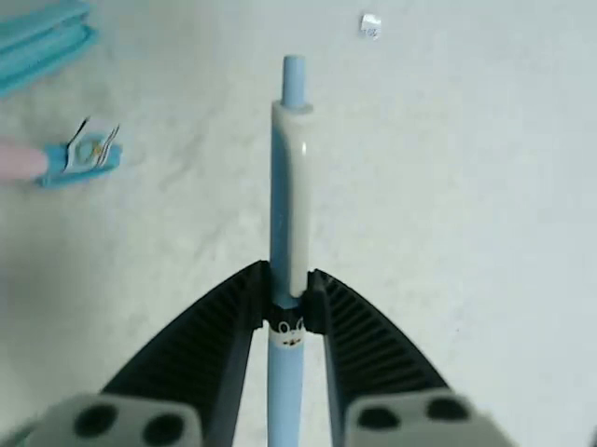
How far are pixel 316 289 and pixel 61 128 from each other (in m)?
0.205

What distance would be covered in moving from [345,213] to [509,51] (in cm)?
15.0

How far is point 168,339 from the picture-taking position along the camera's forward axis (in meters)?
0.100

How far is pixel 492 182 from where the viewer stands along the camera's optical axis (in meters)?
0.283

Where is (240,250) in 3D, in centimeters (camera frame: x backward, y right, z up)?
(-26.8, -4.3, -1.7)

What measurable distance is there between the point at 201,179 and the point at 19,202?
10.6 centimetres

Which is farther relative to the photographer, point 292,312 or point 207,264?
point 207,264

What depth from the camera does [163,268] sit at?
26.3 cm

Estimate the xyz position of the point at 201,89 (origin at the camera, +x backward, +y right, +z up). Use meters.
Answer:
(-0.254, -0.064, 0.081)

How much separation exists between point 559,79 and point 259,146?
0.204 metres

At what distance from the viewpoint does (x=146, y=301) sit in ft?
0.867

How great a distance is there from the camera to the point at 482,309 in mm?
293

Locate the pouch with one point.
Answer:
[37,37]

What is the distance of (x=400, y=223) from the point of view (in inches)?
10.98

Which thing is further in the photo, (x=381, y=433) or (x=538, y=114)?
(x=538, y=114)

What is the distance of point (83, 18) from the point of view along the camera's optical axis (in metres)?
0.241

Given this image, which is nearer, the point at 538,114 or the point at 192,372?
the point at 192,372

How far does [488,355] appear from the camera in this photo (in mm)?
297
